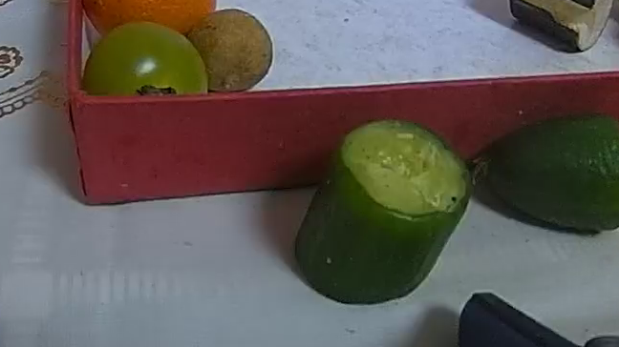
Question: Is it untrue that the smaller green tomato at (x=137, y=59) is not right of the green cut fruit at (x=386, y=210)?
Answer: No

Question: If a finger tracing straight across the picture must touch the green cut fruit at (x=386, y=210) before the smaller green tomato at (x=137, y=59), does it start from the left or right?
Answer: Right

